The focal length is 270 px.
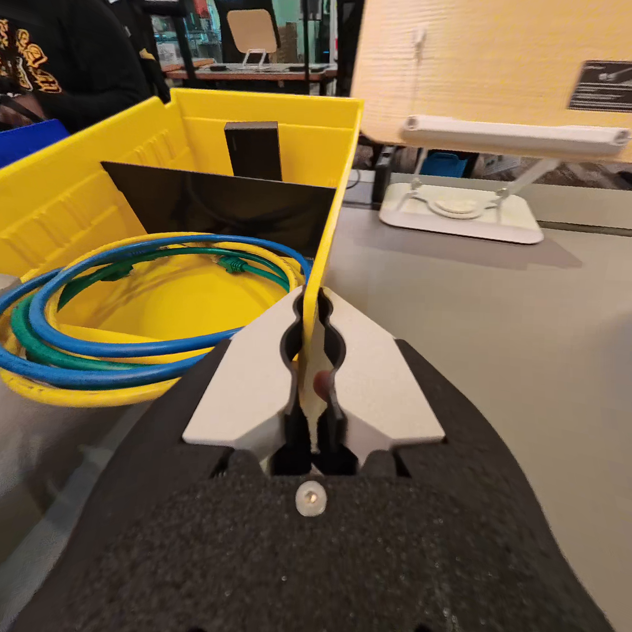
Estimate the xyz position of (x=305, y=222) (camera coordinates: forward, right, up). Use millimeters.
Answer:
(228, -9, 80)

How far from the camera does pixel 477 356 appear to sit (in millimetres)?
241

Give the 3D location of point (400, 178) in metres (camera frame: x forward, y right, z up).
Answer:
(0.530, 0.168, 0.276)

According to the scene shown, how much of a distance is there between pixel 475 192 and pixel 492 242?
15.5 centimetres

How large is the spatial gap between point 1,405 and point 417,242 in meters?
0.46

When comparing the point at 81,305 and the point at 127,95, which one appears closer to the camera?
the point at 81,305

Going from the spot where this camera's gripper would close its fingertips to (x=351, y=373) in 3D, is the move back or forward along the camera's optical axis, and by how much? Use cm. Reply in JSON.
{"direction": "back", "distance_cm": 7.1}

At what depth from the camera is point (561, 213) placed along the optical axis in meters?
0.42

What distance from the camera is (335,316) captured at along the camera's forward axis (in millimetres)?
108

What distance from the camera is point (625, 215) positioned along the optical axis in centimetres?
41.5

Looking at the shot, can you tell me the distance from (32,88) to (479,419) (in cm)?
133.1

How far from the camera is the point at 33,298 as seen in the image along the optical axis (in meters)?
0.14

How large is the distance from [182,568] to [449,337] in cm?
26.2

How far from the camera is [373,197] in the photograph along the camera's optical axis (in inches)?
17.81

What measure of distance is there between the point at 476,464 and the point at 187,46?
109.9 cm

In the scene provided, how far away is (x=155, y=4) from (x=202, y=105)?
72.1 centimetres

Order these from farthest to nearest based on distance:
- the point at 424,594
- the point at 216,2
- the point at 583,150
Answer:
the point at 216,2
the point at 583,150
the point at 424,594

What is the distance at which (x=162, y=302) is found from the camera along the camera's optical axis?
230mm

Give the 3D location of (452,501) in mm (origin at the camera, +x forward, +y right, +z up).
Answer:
(49, 25, -34)

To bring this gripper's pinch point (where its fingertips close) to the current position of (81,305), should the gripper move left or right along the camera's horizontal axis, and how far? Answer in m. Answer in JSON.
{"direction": "left", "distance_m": 0.184}

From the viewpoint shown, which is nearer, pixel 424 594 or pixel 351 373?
pixel 424 594

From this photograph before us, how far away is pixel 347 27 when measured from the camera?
4.203 feet

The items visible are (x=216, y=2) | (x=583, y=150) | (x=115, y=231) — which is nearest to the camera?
(x=115, y=231)

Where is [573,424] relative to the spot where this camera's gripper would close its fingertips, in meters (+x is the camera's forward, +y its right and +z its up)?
(0.046, 0.193, -0.096)

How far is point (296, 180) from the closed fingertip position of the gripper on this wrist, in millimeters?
227

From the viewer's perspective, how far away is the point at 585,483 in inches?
6.79

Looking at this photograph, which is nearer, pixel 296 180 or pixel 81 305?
pixel 81 305
